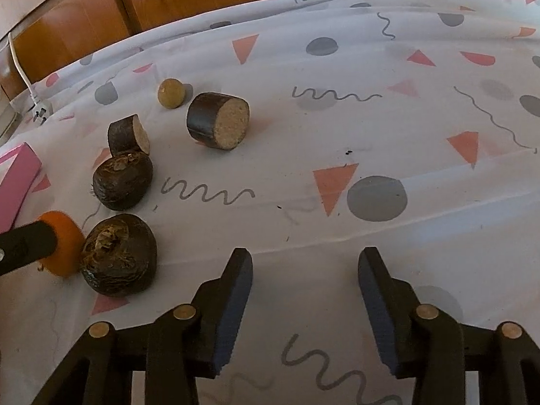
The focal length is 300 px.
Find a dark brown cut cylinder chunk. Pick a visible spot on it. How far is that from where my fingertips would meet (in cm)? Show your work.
Where the fingertips would meet: at (307, 257), depth ≈ 12.9 cm
Dark brown cut cylinder chunk: at (218, 119), depth ≈ 16.8 cm
Forward = object depth - fingertip depth = 16.8 - 12.9 = 3.9 cm
Right of the fingertips ≈ -5.2 cm
Down from the fingertips ≈ -7.0 cm
Straight-line distance = sqrt(forward^2 + right^2 + down^2) = sqrt(3.9^2 + (-5.2)^2 + (-7.0)^2) = 9.6 cm
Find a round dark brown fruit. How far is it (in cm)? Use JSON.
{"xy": [119, 253], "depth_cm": 11.5}
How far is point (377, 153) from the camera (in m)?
0.166
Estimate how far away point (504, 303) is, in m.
0.095
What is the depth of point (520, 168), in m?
0.141
